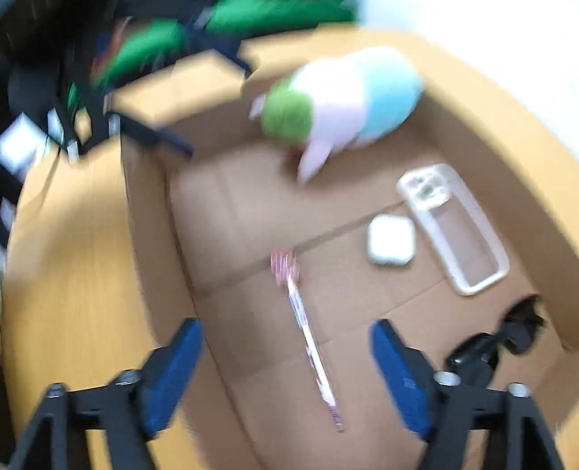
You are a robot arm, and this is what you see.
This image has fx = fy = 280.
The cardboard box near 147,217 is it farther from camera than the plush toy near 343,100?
Nope.
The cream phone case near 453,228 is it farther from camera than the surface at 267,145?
Nope.
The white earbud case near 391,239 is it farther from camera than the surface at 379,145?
Nope.
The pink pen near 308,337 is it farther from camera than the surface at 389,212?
Nope.
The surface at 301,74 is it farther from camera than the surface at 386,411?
Yep.
